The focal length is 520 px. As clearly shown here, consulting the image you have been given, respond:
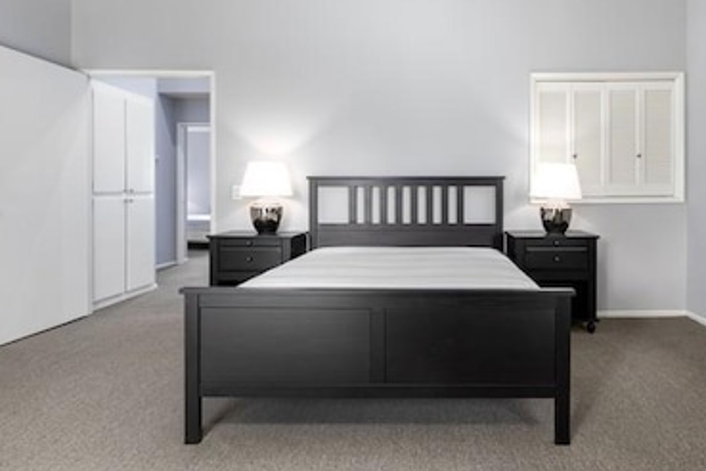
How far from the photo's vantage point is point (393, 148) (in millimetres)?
4348

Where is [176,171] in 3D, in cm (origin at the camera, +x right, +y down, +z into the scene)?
(-245, -96, 788)

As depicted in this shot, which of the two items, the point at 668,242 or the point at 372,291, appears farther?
the point at 668,242

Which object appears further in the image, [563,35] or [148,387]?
[563,35]

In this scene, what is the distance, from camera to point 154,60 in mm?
4595

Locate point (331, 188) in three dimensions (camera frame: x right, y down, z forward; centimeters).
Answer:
(-15, -41, 444)

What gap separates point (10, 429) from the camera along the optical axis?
2709mm

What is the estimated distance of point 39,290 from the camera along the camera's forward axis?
4300mm

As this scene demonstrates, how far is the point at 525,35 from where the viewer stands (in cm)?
410

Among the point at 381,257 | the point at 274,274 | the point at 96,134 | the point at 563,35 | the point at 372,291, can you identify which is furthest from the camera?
the point at 96,134

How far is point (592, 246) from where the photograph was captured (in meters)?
3.77

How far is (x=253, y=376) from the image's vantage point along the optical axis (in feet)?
7.88

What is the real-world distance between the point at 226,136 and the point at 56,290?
5.70 ft

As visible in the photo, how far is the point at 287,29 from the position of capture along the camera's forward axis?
4397 millimetres

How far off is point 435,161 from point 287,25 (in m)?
1.69

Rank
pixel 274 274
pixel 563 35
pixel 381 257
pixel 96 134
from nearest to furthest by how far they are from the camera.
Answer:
pixel 274 274 → pixel 381 257 → pixel 563 35 → pixel 96 134

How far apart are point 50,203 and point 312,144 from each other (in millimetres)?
2015

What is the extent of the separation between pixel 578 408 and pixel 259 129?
128 inches

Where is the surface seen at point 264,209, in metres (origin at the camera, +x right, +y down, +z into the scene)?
(-0.67, -0.22, 4.30)

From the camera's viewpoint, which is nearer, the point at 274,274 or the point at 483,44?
the point at 274,274

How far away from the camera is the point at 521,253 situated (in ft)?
12.6

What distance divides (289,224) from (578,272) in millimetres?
2381

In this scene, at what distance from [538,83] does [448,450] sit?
313cm
